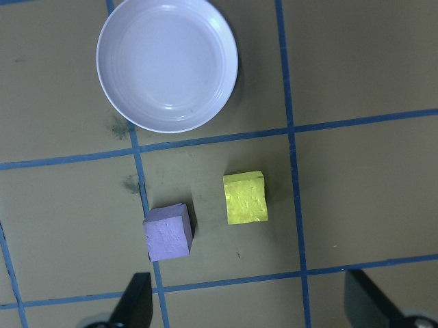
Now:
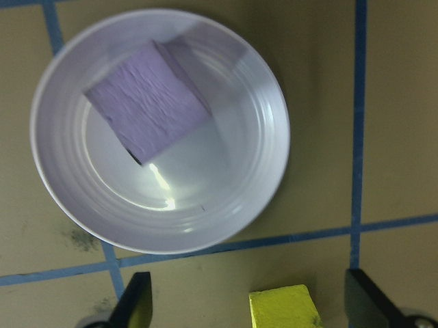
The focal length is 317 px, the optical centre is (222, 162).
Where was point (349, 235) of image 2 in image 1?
[287, 134]
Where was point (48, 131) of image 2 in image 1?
[105, 56]
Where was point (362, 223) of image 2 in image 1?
[294, 125]
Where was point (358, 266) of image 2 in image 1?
[296, 158]
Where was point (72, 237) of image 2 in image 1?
[113, 130]
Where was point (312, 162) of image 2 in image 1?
[258, 83]
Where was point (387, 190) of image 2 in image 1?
[309, 103]
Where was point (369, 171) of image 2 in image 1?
[295, 89]
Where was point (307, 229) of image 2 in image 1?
[259, 129]
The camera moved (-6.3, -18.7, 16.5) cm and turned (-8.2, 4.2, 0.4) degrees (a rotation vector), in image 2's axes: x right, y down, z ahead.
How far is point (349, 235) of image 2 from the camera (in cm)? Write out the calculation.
In image 1: (287, 134)
Lens distortion: small
With the camera's turn undone = (287, 134) rotated by (8.2, -4.2, -0.4) degrees = (264, 88)
Parallax in y = 88 - 235 = -147 px
Pixels from centre = 88 - 162 = -74 px
Depth = (focal length * move down - pixels from centre * move ahead) / parallax = (317 * (-18.7) - (-74) * 16.5) / (-147) = (-5927.9 - (-1221)) / (-147) = -4706.9 / (-147) = 32.0 cm
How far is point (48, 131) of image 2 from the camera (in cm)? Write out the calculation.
In image 1: (105, 56)
Lens distortion: small
With the camera's turn undone = (105, 56) rotated by (8.2, -4.2, -0.4) degrees = (68, -1)
Parallax in y = -1 - 131 = -132 px
Pixels from centre = -1 - 162 = -163 px
Depth = (focal length * move down - pixels from centre * move ahead) / parallax = (317 * (-18.7) - (-163) * 16.5) / (-132) = (-5927.9 - (-2689.5)) / (-132) = -3238.4 / (-132) = 24.5 cm
